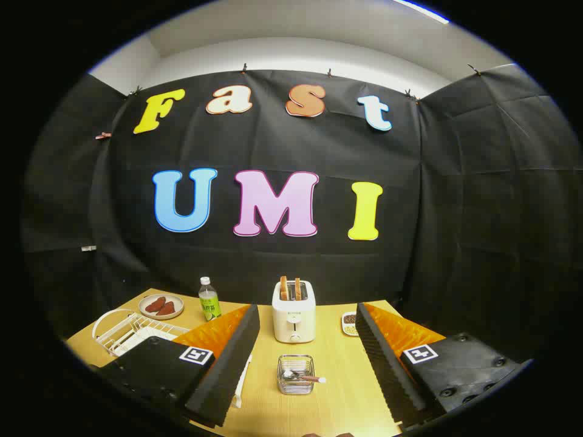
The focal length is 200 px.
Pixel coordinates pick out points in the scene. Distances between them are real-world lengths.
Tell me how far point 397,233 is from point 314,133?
2.197 ft

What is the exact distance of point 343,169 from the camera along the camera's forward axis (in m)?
0.822

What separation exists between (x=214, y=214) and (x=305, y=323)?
574 mm

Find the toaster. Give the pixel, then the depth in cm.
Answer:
[294,311], 45.9 cm

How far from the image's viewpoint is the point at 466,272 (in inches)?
23.13

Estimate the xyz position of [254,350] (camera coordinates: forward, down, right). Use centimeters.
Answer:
(43.5, 42.2, -11.8)

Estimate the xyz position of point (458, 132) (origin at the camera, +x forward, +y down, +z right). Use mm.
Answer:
(628, -513, 804)

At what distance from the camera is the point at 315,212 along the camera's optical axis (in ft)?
2.668

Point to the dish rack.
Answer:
(127, 331)

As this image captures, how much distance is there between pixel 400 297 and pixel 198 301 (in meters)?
1.042

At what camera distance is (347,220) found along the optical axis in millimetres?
834

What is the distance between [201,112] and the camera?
740 millimetres

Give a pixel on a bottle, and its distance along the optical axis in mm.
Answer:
(210, 299), 517 mm

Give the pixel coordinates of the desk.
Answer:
(336, 389)

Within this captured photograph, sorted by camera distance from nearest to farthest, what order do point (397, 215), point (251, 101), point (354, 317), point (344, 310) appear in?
point (354, 317) → point (344, 310) → point (251, 101) → point (397, 215)

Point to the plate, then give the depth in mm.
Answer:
(174, 300), 648 mm

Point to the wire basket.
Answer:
(295,374)

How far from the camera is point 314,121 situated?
0.798 m

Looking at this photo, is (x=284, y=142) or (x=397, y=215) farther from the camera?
(x=397, y=215)

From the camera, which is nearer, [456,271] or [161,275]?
[456,271]

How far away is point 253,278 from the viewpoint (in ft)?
2.605

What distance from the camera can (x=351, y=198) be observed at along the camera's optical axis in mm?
832

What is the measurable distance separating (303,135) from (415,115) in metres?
0.740
